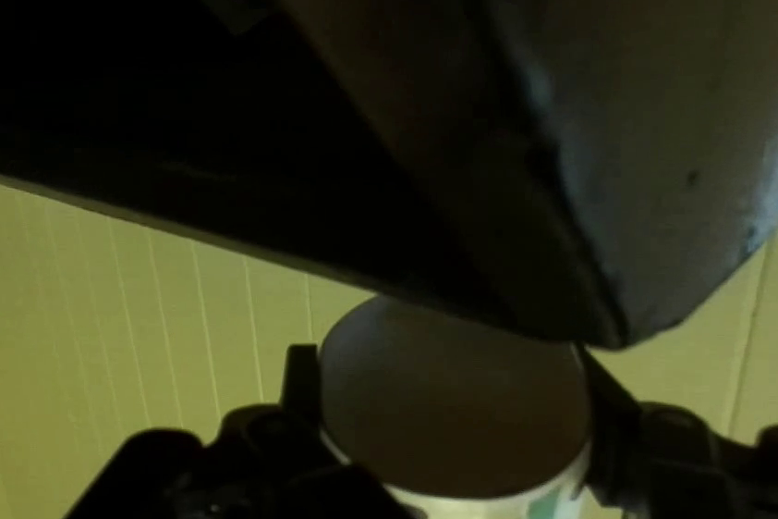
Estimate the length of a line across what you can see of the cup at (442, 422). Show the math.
Real span ≈ 5.4 cm
Opposite edges: (320, 391), (587, 459)
Span in pixels = √((587 - 320)² + (459 - 391)²) = 276 px
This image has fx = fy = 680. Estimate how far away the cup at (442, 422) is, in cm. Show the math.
Depth = focal length · real span / span in pixels = 680 · 5.4 / 276 = 13.3 cm
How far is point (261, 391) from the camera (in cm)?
70.7
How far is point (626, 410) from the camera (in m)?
0.131
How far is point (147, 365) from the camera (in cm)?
86.1
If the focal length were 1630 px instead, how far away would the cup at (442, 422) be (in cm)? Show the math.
Depth = focal length · real span / span in pixels = 1630 · 5.4 / 276 = 31.9 cm
